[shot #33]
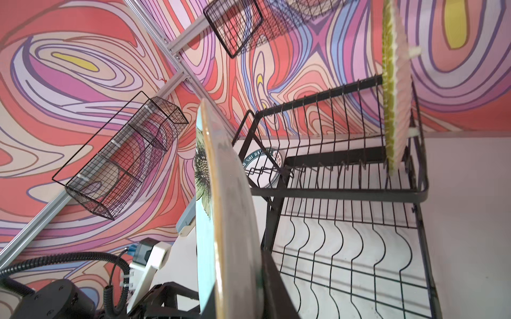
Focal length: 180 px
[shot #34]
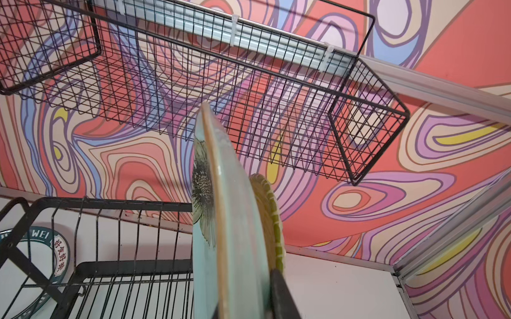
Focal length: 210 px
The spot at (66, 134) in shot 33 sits 52 cm from the camera.
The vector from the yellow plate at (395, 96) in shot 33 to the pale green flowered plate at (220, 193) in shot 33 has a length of 16 cm.
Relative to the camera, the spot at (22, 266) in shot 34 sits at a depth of 24 cm.
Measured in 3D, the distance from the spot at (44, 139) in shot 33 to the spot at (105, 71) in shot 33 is 25 cm.
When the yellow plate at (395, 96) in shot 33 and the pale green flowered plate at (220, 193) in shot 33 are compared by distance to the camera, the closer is the pale green flowered plate.
